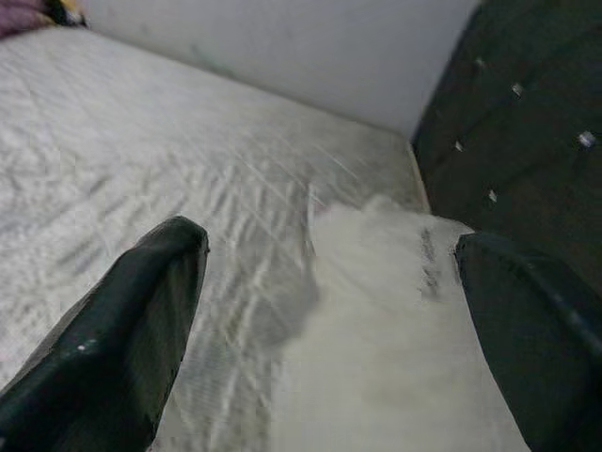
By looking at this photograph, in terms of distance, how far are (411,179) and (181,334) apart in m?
1.111

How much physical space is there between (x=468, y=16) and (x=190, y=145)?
0.942 meters

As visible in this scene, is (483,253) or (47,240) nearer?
(483,253)

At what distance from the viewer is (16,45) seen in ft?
3.657

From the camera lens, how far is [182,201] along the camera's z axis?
0.761 metres

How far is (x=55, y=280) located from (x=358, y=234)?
17.71 inches

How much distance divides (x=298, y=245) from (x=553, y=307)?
692 mm

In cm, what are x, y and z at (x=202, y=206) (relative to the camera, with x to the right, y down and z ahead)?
(-20.0, -2.9, 76.6)

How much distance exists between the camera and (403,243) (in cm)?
57.2

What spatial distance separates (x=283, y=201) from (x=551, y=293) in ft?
2.625

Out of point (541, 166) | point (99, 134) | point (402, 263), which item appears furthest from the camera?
point (99, 134)

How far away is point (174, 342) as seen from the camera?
0.263 ft

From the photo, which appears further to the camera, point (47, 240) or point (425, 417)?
point (47, 240)

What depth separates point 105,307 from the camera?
6.0 centimetres

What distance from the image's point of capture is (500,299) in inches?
3.24

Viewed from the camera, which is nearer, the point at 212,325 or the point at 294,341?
the point at 294,341

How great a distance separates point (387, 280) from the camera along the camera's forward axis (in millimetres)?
504

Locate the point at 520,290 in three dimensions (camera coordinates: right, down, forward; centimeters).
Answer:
(4.3, 1.4, 7.5)

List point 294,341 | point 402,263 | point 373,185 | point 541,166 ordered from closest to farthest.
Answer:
point 294,341, point 402,263, point 541,166, point 373,185

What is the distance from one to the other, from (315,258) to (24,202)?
49.8 cm

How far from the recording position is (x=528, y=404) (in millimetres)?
74

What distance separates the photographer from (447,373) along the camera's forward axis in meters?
0.394

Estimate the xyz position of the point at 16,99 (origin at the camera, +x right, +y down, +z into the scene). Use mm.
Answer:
(-666, -283, 888)
